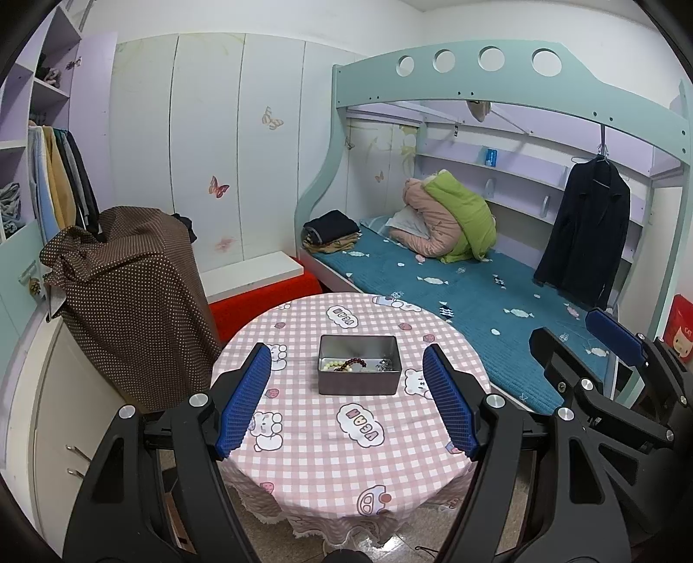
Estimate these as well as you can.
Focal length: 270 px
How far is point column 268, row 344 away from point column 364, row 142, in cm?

169.4

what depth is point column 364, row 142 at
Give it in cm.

177.1

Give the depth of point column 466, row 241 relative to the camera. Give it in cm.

153.0

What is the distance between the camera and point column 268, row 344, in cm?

55.7

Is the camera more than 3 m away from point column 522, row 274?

no

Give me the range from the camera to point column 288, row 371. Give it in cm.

49.5

